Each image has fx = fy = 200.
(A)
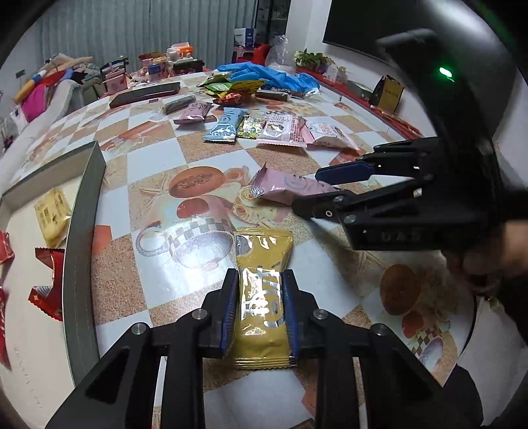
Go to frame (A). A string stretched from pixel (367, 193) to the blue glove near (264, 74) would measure 37.4 centimeters.
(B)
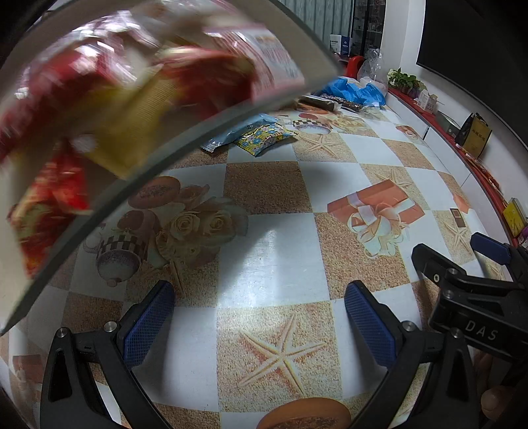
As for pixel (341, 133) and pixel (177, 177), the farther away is pixel (341, 133).
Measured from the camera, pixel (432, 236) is 13.0 centimeters away.
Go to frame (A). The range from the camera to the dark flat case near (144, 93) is 31.0 centimeters.
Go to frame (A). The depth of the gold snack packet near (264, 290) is 10.9 centimeters.
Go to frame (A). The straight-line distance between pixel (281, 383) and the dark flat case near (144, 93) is 49.6 centimeters.
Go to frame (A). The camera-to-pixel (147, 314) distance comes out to 10.4 centimeters.
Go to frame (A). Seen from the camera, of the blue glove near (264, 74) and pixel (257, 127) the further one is the blue glove near (264, 74).
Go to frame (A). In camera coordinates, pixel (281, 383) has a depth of 9.0 centimeters.
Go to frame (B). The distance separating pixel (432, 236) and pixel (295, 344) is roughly 14.9 centimeters.
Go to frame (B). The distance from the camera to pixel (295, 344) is 9.2 centimeters.
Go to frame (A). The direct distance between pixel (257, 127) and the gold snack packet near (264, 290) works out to 19.8 centimeters.
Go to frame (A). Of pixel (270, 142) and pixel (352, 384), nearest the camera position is pixel (352, 384).
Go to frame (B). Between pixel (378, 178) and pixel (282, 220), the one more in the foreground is pixel (282, 220).
